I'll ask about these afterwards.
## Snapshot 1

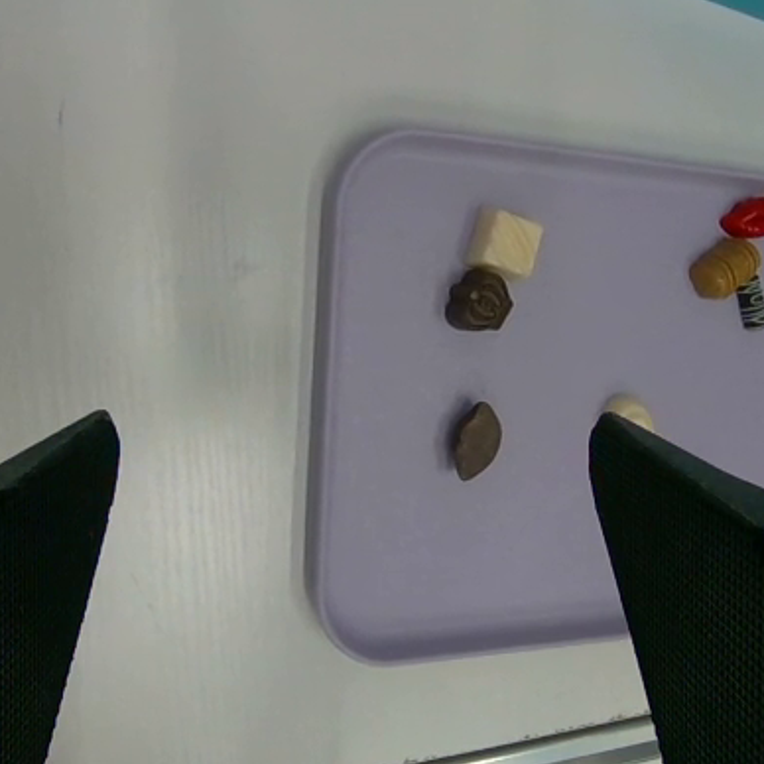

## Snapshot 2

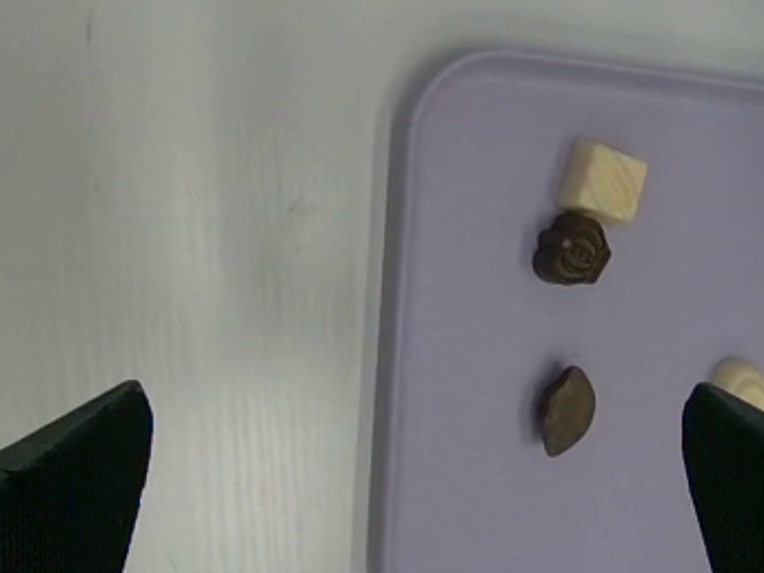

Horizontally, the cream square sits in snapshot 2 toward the right.
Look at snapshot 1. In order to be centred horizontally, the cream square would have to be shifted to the left.
